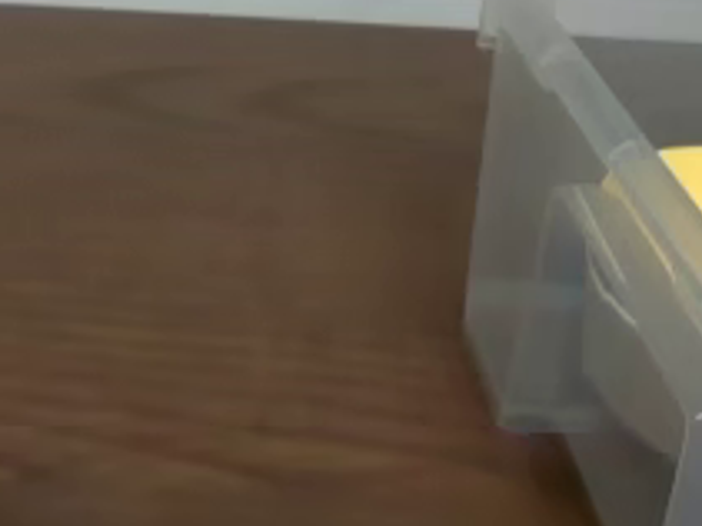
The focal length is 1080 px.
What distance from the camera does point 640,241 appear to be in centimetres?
22.7

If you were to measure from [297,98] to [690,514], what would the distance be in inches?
13.92

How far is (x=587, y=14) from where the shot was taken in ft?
1.178

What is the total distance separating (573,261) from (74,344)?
170 mm

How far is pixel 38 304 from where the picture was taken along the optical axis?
0.382 metres

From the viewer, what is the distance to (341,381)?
0.373 metres

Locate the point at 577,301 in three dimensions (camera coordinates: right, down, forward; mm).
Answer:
(64, 10, 326)

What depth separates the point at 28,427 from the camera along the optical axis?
0.333 metres

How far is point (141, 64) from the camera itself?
547mm

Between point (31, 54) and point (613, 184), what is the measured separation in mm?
388

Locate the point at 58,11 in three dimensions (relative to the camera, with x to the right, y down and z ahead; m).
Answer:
(-0.166, -0.142, 0.589)

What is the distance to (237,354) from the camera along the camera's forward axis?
376mm

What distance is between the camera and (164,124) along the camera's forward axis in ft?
1.644

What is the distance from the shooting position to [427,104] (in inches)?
21.72

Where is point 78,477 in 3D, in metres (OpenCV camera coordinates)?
(-0.082, 0.064, 0.321)

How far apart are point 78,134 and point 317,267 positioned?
0.139 m
